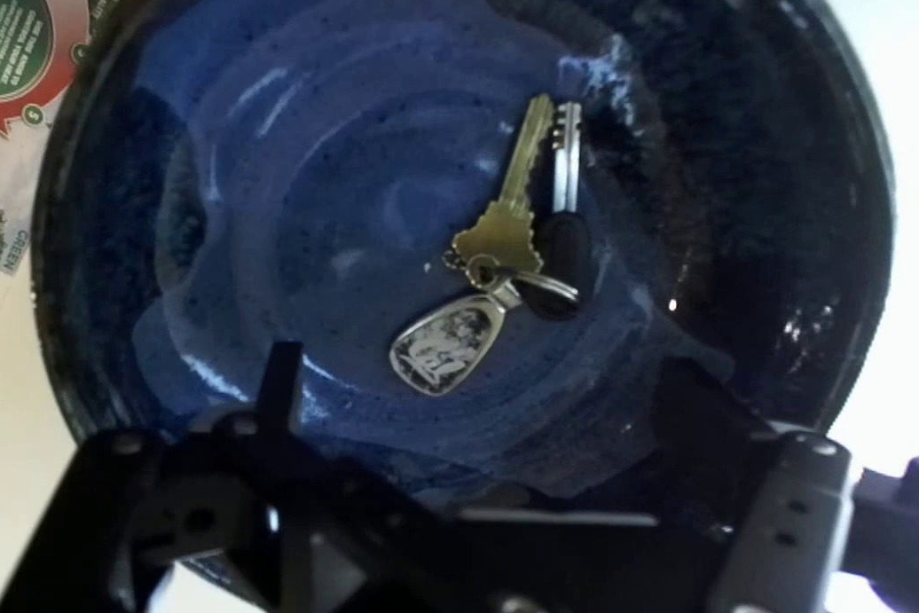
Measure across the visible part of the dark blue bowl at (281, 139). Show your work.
Physical size ≈ 17.8 cm
Opposite edges: (35, 240), (890, 240)
Size in pixels = 890 − 35 = 855 px
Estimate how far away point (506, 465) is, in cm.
21.6
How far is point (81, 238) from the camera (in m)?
0.14
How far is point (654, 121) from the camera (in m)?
0.17
